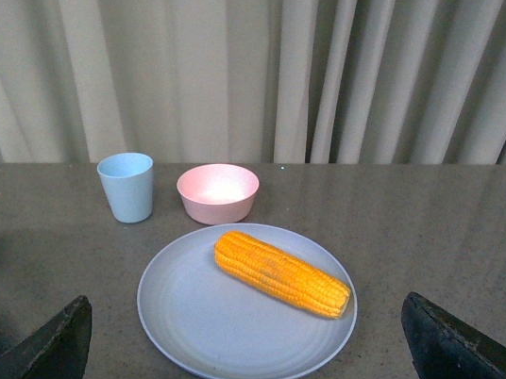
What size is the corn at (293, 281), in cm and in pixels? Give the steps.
Real size ≈ 15.3 cm
Edge pixels: (216, 243), (345, 307)
Size in the image = √((345 - 216)² + (307 - 243)²) = 144 px
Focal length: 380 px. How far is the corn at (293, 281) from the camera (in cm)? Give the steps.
Distance = focal length × real size / size in the image = 380 × 15.3 / 144 = 40.4 cm
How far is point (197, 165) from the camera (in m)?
0.73
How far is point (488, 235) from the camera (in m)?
0.52
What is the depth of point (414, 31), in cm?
57.2
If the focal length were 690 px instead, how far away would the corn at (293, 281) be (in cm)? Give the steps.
Distance = focal length × real size / size in the image = 690 × 15.3 / 144 = 73.3 cm
